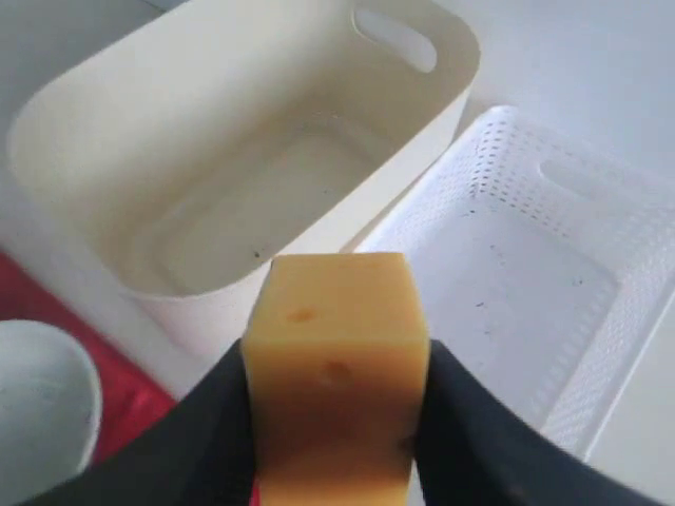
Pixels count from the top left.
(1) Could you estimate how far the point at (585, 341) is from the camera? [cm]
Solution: Looks like 34.6 centimeters.
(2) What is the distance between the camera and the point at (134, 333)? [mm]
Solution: The camera is 368 millimeters from the point at (134, 333).
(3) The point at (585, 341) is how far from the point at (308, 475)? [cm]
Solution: Close to 29.7 centimeters.
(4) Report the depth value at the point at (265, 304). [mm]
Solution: Roughly 99 millimeters from the viewpoint.
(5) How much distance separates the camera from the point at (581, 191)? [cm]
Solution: About 35.0 centimeters from the camera.
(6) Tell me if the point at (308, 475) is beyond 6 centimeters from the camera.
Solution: Yes.
